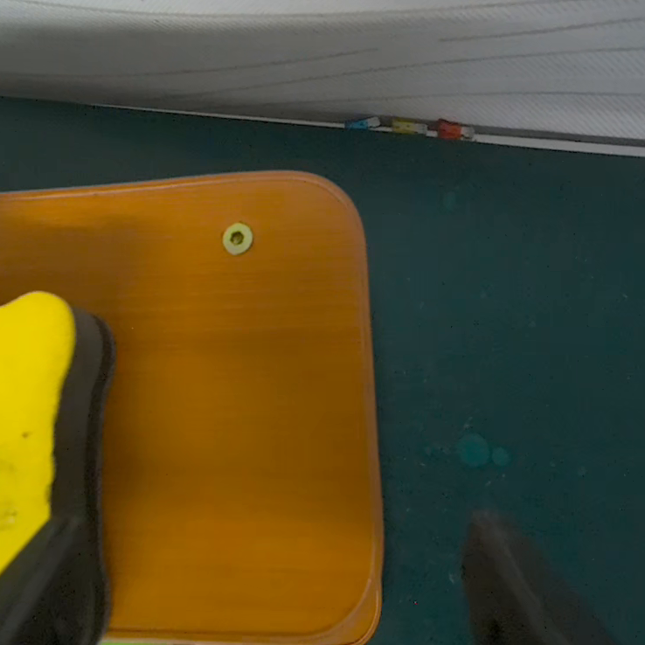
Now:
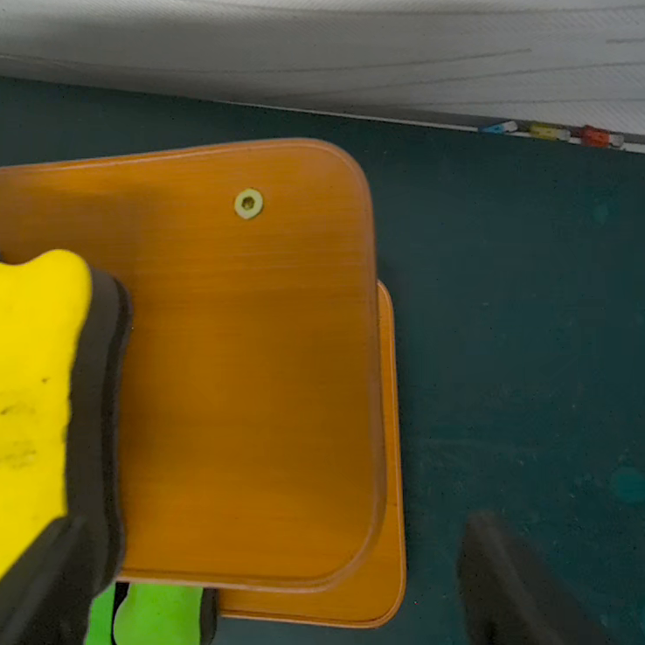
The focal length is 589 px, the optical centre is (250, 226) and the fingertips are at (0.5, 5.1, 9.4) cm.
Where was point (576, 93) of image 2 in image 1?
[426, 89]
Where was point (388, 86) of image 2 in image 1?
[256, 87]
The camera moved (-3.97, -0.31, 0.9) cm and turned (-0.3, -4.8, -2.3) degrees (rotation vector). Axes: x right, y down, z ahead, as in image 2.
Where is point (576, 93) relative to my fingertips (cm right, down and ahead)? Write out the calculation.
Same point in image 1: (426, 89)
Lens distortion: small
Without the rotation = (426, 89) rotated by (0.3, 4.8, 2.3) degrees = (487, 90)
Shift in x = 487 - 576 = -89 px
Pixels from centre = 487 - 250 = 237 px
Depth = (focal length × move right - pixels from centre × move ahead) / shift = (589 × (-3.97) - 237 × 0.9) / (-89) = (-2338.33 - 213.3) / (-89) = -2551.63 / (-89) = 28.7 cm
Right of the camera ≈ 15.9 cm
Down from the camera ≈ -6.1 cm
From the fingertips = (right, down, depth) - fingertips = (15.9, -6.1, 28.7) - (0.5, 5.1, 9.4) = (15.4, -11.2, 19.3) cm
Between the fingers? no
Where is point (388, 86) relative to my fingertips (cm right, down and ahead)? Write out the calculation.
Same point in image 1: (256, 87)
Lens distortion: small
Without the rotation = (256, 87) rotated by (0.3, 4.8, 2.3) degrees = (311, 84)
Shift in x = 311 - 388 = -77 px
Pixels from centre = 311 - 250 = 61 px
Depth = (focal length × move right - pixels from centre × move ahead) / shift = (589 × (-3.97) - 61 × 0.9) / (-77) = (-2338.33 - 54.9) / (-77) = -2393.23 / (-77) = 31.1 cm
Right of the camera ≈ 7.3 cm
Down from the camera ≈ -6.9 cm
From the fingertips = (right, down, depth) - fingertips = (7.3, -6.9, 31.1) - (0.5, 5.1, 9.4) = (6.8, -12.0, 21.7) cm
Between the fingers? no
